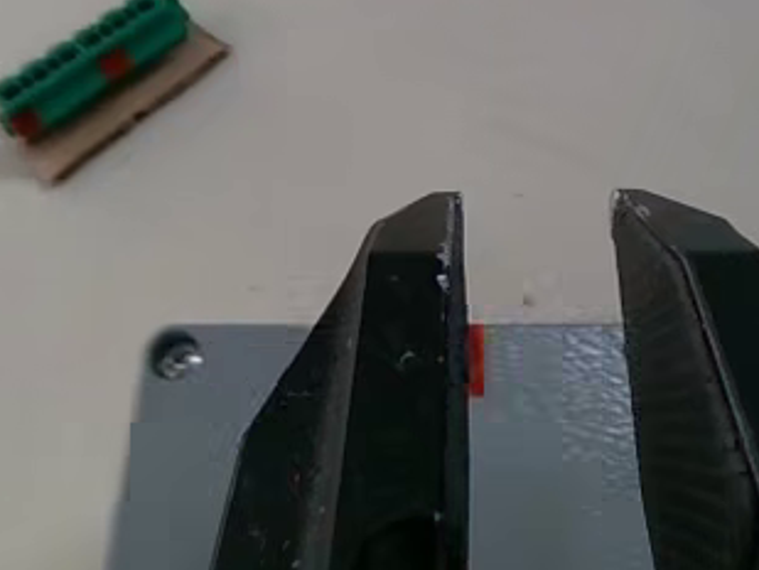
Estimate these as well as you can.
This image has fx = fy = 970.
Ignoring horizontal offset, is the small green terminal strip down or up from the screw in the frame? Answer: up
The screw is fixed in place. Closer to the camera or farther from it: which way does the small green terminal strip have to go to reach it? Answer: closer
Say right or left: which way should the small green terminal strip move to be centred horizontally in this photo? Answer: right
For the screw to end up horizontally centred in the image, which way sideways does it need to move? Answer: right
